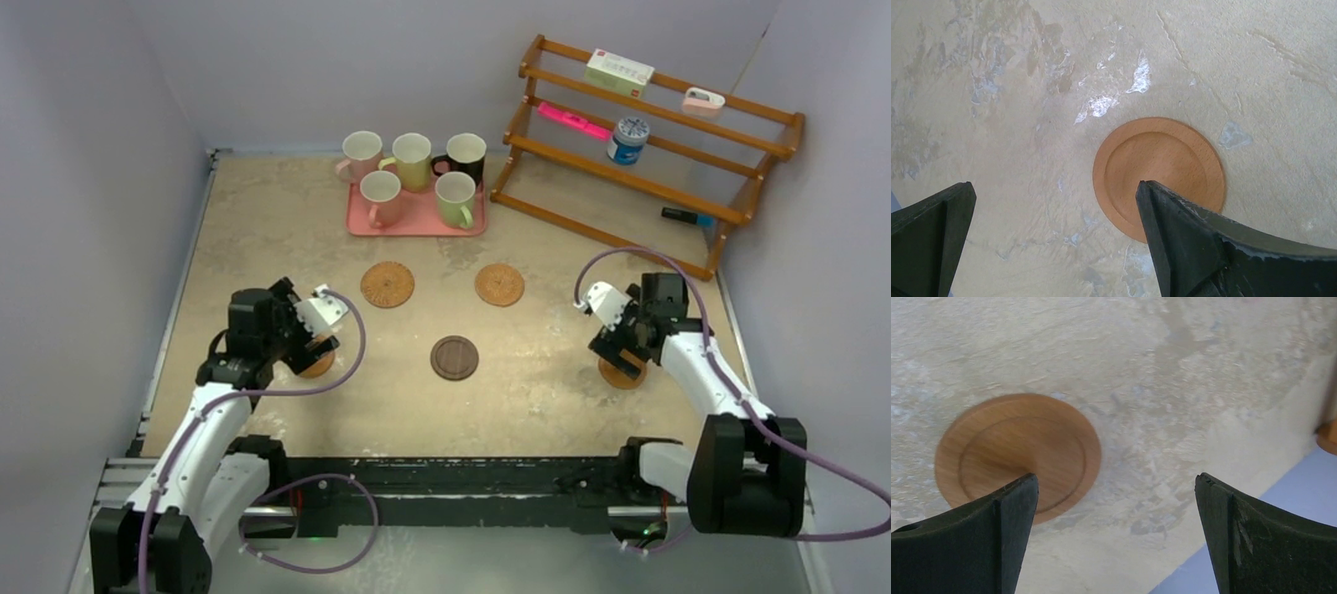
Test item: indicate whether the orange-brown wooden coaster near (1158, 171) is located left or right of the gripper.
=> right
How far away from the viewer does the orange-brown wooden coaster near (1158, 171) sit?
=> 8 inches
